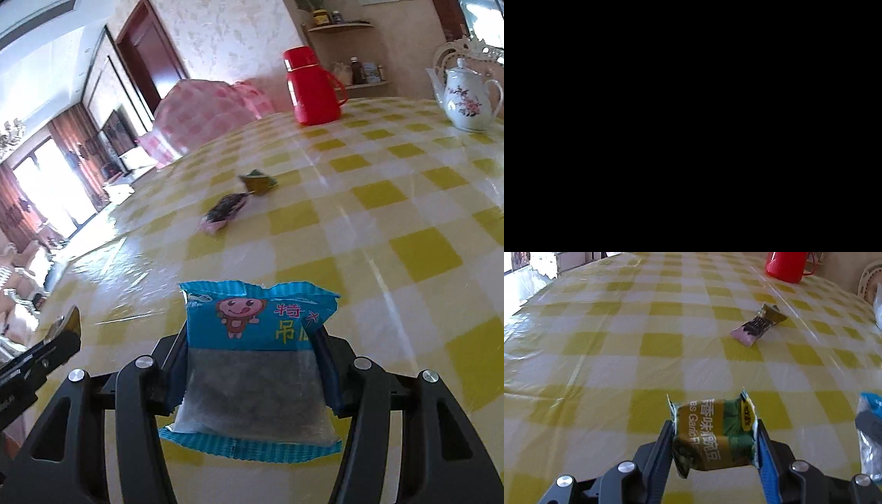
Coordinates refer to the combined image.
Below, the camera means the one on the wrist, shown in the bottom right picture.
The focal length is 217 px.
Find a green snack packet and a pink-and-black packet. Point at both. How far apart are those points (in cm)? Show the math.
Green snack packet: pixel (714, 435), depth: about 10.5 cm
Pink-and-black packet: pixel (752, 327), depth: about 32.2 cm
Gap across the image: about 11.6 cm
Depth gap = 32.2 - 10.5 = 21.7 cm
Straight-line distance = sqrt(gap across the image^2 + depth gap^2) = sqrt(11.6^2 + 21.7^2) = 24.6 cm
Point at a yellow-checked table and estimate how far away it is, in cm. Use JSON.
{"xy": [610, 325], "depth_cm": 30.3}
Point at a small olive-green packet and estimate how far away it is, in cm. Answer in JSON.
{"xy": [772, 313], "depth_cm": 36.4}
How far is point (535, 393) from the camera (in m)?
0.183
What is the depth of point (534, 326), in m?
0.271
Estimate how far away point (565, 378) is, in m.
0.211
